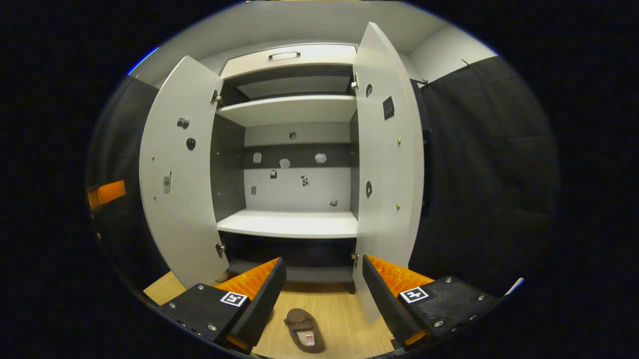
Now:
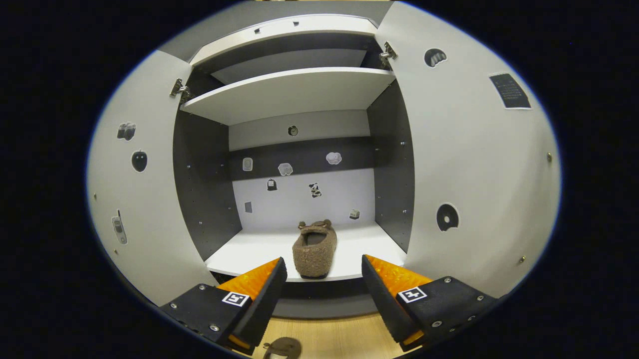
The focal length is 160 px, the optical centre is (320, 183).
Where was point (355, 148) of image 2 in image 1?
[337, 152]
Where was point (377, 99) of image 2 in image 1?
[353, 115]
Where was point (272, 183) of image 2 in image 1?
[274, 173]
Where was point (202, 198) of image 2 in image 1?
[222, 177]
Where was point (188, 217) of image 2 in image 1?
[212, 187]
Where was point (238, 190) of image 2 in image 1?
[247, 176]
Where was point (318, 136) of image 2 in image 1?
[311, 141]
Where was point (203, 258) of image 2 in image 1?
[216, 220]
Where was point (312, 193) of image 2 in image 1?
[303, 183]
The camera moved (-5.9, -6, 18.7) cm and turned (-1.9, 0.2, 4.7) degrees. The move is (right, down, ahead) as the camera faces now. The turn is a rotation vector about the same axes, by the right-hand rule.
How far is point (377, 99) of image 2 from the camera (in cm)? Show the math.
Same point in image 1: (353, 115)
Lens distortion: too large to triangulate
Depth by eye ≈ 39.1 cm
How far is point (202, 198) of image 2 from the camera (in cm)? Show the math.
Same point in image 1: (222, 177)
Lens distortion: too large to triangulate
Depth by eye ≈ 35.7 cm
